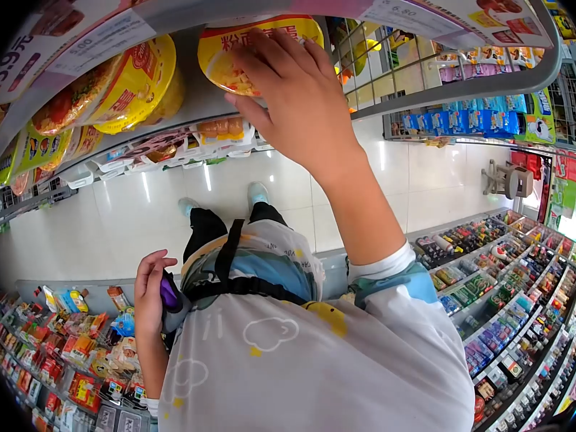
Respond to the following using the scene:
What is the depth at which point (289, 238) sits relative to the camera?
0.507 metres

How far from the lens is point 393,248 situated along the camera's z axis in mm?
270

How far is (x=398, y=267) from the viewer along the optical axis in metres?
0.279

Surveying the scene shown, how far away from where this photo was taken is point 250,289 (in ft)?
1.090

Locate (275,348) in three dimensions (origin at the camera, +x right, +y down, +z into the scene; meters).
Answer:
(-0.017, 0.152, 0.221)

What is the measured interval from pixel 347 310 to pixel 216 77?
13.28 inches

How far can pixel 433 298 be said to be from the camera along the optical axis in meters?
0.262

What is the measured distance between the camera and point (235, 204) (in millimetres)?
1334

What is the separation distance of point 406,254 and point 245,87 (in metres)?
0.304

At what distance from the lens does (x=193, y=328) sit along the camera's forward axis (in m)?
0.278

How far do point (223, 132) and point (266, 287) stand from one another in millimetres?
311

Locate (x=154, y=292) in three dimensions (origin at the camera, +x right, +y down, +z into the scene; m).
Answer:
(-0.216, 0.121, 0.291)

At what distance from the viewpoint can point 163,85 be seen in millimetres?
191

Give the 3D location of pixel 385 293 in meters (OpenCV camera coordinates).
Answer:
(0.124, 0.101, 0.251)

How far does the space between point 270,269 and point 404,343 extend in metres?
0.251

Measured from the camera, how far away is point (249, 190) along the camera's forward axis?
131.7cm

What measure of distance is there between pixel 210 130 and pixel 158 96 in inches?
8.73

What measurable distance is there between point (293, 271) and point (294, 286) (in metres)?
0.032
